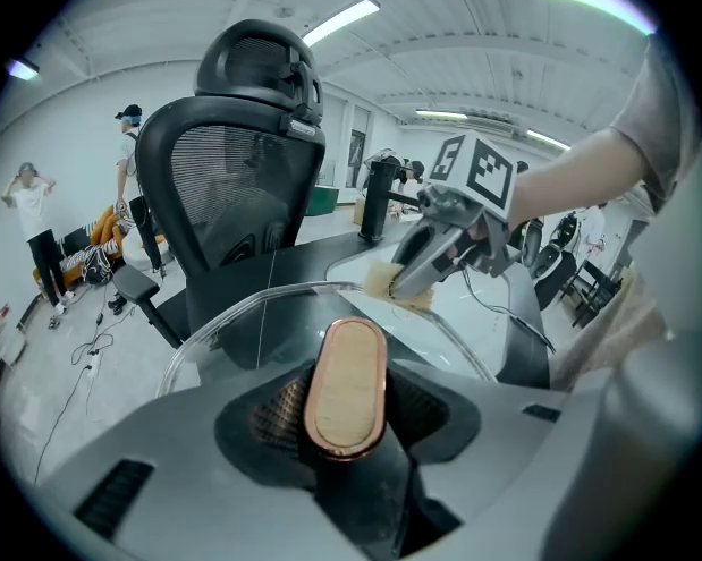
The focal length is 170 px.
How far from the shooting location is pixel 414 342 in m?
0.184

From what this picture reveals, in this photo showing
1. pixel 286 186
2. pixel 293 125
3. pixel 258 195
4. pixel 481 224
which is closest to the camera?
pixel 481 224

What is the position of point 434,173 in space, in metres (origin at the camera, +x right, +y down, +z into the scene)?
(0.097, -0.122, 0.166)

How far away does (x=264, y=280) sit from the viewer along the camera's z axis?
0.242 meters

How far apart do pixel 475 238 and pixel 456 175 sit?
6.9cm

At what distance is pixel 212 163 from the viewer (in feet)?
0.583

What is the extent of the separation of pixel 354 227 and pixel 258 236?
2.708 meters

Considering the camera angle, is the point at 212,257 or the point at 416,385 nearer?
the point at 416,385

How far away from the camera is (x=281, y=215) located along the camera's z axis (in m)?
0.486

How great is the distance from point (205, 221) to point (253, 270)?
121 mm

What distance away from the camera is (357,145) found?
3798 mm

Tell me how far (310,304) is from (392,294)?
102mm

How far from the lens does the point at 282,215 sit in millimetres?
493

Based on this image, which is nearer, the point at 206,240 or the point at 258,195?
the point at 206,240

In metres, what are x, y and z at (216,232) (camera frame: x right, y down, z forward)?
(-0.253, -0.089, 0.263)

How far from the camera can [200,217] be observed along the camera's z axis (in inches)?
8.19

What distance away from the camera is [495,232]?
136mm

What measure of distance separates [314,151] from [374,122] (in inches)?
190.69

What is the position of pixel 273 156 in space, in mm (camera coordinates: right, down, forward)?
(-164, -265, 297)

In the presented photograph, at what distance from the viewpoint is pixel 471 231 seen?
5.82 inches

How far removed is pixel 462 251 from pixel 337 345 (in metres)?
0.156

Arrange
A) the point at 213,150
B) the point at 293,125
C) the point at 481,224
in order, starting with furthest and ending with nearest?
the point at 293,125, the point at 213,150, the point at 481,224

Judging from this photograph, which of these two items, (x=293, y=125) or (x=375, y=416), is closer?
(x=375, y=416)
